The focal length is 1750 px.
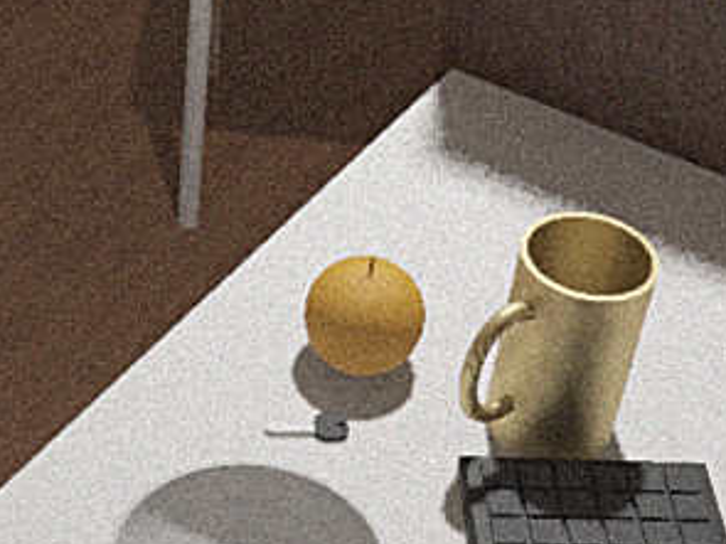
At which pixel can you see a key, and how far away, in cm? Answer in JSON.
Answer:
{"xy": [316, 427], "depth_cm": 90.4}

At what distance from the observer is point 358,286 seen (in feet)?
2.987

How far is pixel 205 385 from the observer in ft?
3.034

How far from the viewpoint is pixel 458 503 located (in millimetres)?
878

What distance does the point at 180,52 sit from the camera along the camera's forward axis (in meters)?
2.762

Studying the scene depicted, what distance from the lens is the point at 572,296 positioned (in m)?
0.840
